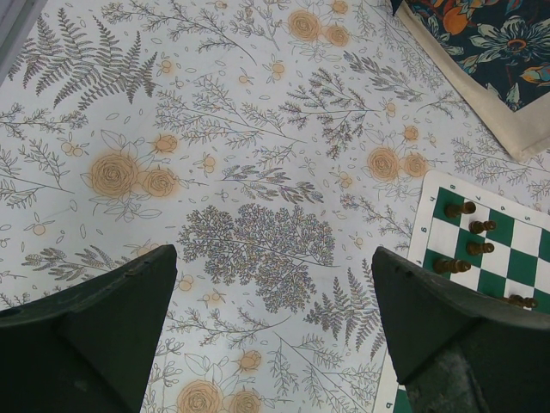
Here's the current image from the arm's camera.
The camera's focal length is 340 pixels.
Question: please estimate depth for point (446, 227)
Answer: 38.0 cm

Question: Give me the range from the camera to point (135, 289).
Answer: 10.7 cm

Question: Find the depth of point (195, 337).
Answer: 30.3 cm

Question: So how far away from us is point (76, 55) in this picture?
Answer: 31.9 cm

Question: Can you tell how far point (190, 171) is from the camera?
Answer: 32.6 cm

Question: what's the real distance point (302, 279) to point (446, 227)
Answer: 18.2 cm

Question: At what distance from the camera does point (302, 279) appear?
Answer: 33.4 cm

